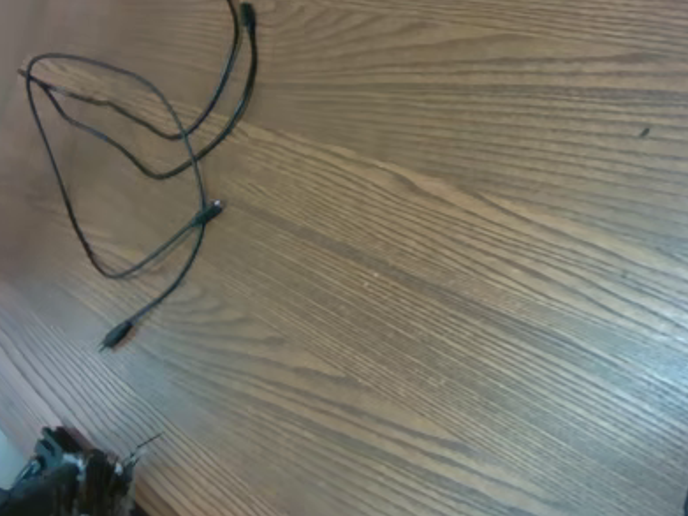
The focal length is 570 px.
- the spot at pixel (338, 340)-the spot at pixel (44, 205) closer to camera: The spot at pixel (338, 340).
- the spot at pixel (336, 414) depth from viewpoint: 436 mm.
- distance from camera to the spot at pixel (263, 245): 518 mm.
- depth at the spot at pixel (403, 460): 394 mm.
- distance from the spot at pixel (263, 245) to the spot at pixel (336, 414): 167 mm.
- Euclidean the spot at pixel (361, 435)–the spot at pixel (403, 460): 39 mm.
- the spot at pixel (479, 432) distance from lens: 366 mm.
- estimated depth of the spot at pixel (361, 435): 419 mm.
